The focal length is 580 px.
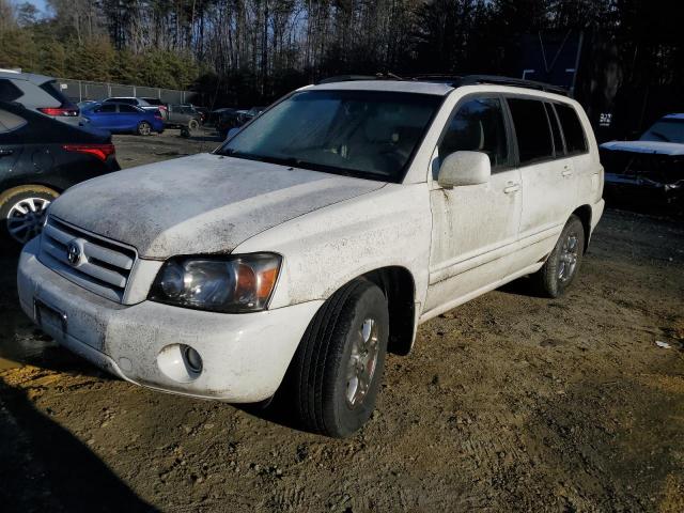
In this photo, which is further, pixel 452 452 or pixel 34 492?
pixel 452 452

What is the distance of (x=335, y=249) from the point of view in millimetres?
2596

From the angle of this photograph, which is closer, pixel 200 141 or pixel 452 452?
pixel 452 452

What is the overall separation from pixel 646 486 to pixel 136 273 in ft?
8.16

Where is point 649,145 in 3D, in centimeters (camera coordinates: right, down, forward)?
(534, -192, 1008)

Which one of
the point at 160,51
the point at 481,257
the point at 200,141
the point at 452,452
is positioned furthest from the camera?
the point at 160,51

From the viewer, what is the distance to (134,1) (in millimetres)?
61094

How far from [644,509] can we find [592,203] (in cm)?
330

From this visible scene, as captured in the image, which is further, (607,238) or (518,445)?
(607,238)

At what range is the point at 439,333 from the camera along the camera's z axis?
432 cm

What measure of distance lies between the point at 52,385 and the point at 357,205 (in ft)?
6.46

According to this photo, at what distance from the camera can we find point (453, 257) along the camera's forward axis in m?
3.40

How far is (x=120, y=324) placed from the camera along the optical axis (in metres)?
2.37

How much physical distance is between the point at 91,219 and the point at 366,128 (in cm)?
170

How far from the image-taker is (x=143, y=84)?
4666 centimetres

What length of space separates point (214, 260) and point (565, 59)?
26.4 meters

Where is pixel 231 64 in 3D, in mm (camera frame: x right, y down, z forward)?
(-10850, -18817, 56875)

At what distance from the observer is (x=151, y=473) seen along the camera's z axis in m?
2.54

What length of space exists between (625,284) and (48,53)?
48.9 m

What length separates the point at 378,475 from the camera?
264cm

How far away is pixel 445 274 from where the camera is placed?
3.36m

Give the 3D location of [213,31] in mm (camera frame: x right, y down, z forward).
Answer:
(-13153, -22976, 59219)

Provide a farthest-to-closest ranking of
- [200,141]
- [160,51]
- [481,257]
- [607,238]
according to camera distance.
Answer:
[160,51] > [200,141] > [607,238] > [481,257]
